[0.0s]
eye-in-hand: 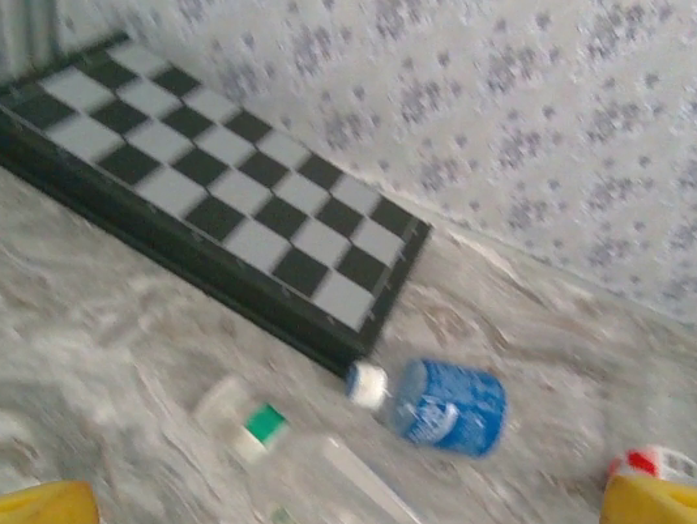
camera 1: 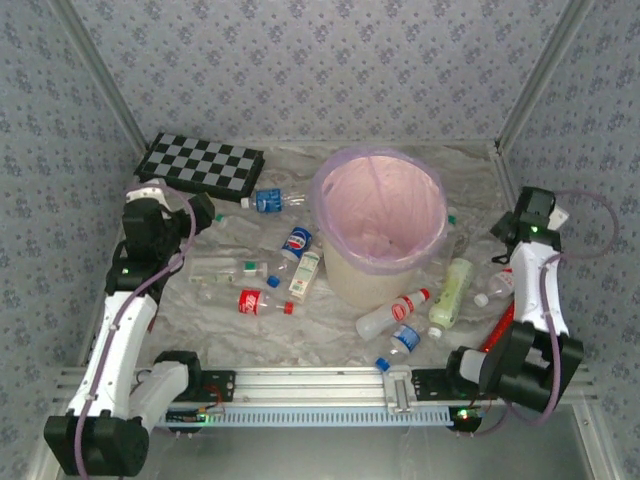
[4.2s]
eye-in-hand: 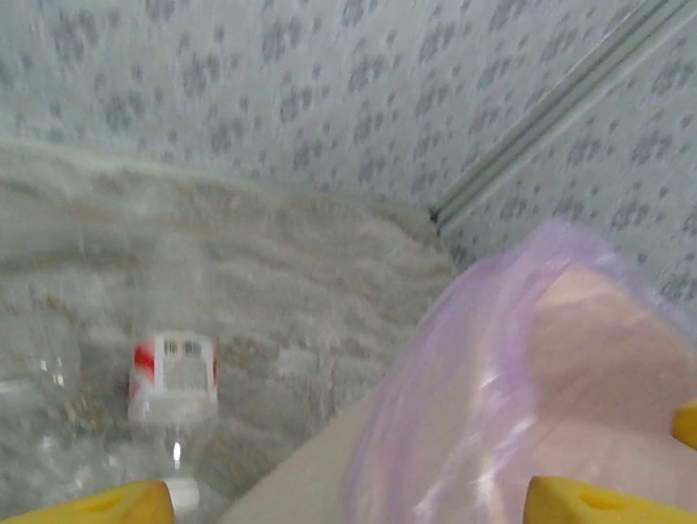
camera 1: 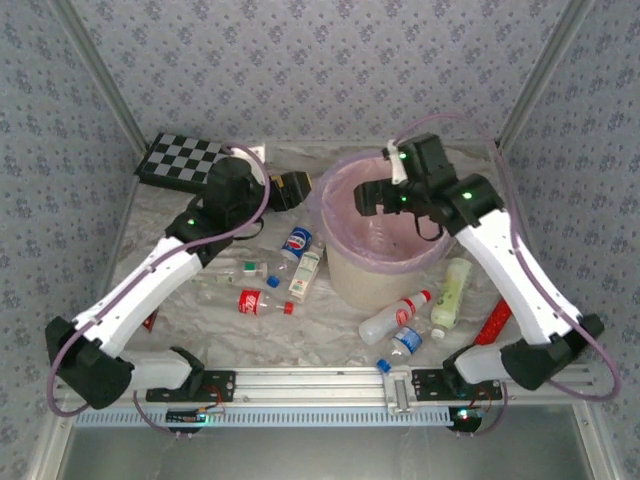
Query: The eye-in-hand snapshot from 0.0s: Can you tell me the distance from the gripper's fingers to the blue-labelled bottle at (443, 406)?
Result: 11.0in
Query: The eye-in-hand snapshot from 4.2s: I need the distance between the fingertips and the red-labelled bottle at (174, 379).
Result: 11.7in
